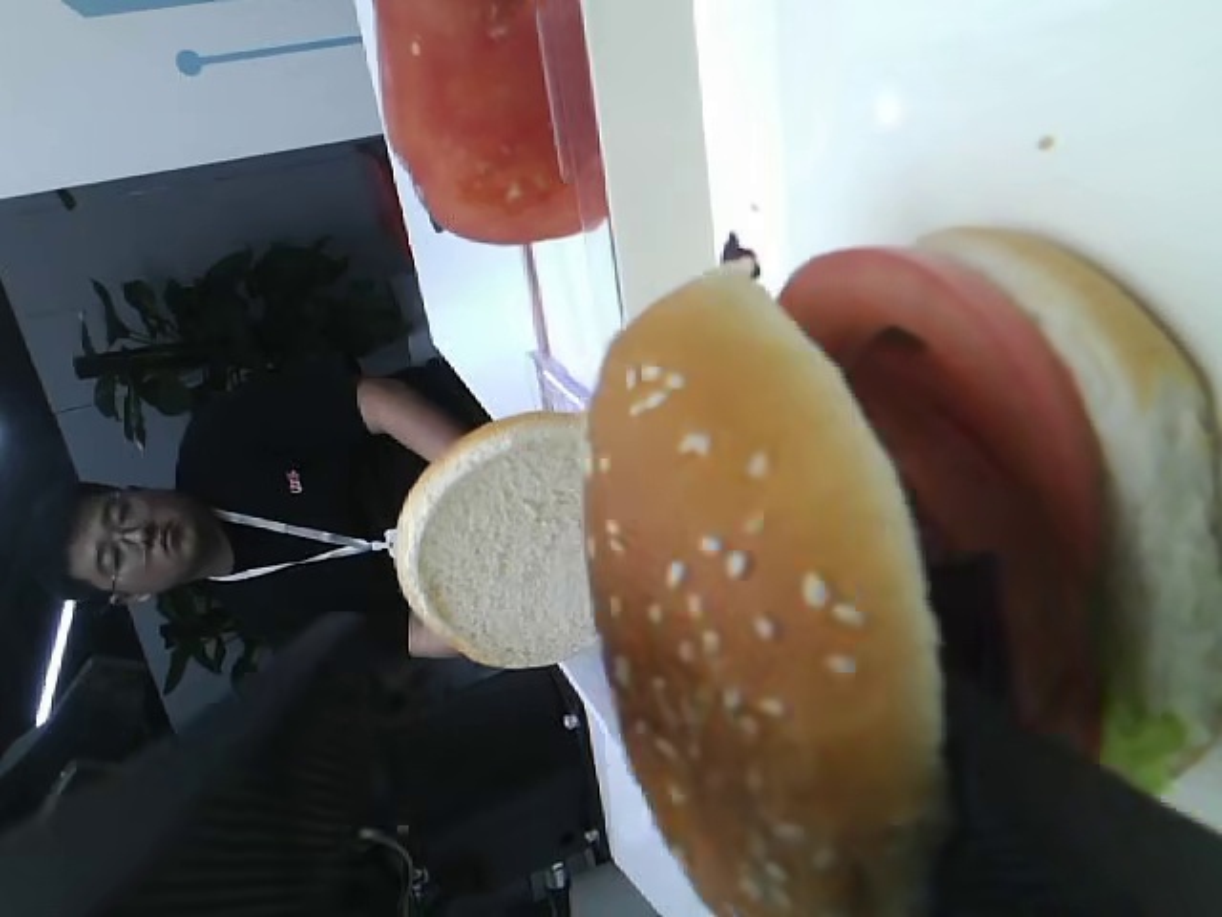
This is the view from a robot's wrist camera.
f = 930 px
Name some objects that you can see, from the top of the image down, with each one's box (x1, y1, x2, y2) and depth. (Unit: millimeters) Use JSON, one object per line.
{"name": "red tomato slice", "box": [376, 0, 607, 243], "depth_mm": 234}
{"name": "bottom burger bun", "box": [916, 229, 1222, 789], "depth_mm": 115}
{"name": "green potted plant", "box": [74, 239, 411, 447], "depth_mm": 3282}
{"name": "red tomato slice", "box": [781, 248, 1102, 753], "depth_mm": 119}
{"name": "cut bread bun half", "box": [395, 413, 596, 669], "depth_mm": 299}
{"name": "green potted plant", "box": [158, 586, 263, 695], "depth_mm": 3536}

